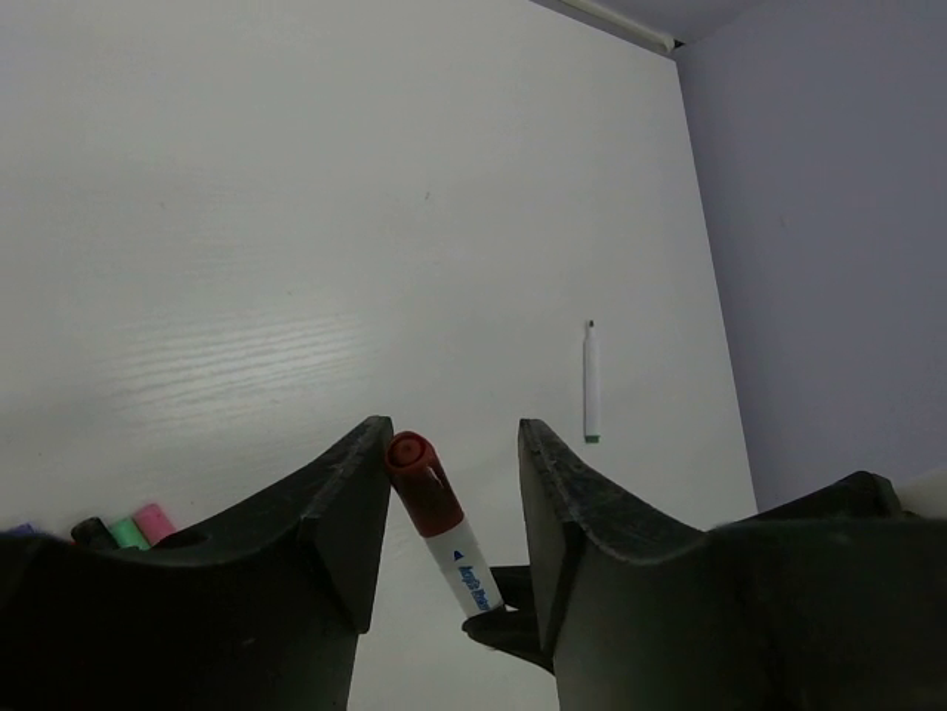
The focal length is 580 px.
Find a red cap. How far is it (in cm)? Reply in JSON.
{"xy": [412, 465], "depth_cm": 13.4}
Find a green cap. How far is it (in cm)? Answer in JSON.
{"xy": [123, 529], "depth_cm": 26.4}
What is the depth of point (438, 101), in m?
0.438
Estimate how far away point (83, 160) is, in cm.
27.5
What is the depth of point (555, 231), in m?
0.518
